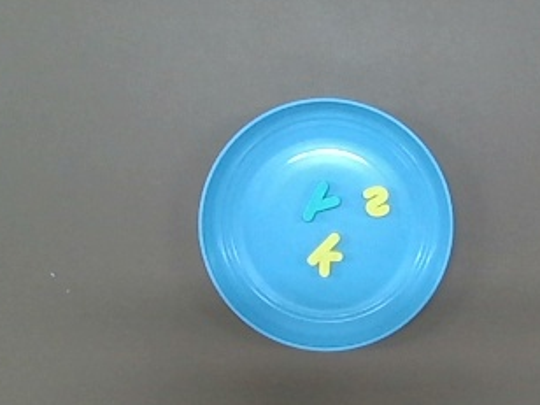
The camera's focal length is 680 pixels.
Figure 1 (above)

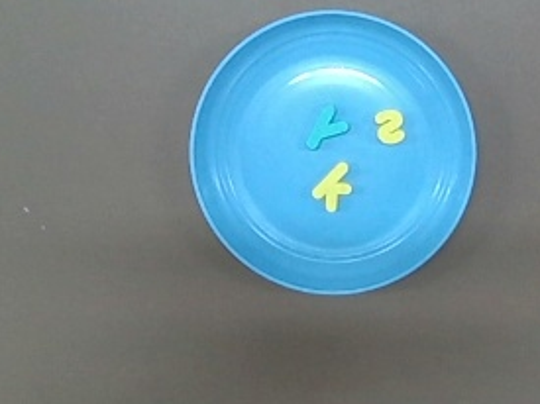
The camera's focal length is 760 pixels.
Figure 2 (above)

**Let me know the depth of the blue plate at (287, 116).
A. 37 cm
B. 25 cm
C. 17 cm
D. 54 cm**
D

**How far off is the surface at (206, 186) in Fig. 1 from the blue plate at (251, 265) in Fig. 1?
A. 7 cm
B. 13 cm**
A

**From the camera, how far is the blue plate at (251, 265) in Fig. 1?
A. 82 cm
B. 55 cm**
B

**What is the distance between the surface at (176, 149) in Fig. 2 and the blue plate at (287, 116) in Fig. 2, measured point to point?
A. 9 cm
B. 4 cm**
A

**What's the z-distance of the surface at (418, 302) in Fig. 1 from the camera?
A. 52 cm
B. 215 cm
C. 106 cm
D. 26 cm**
A

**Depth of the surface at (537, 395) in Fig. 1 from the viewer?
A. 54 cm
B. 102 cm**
A

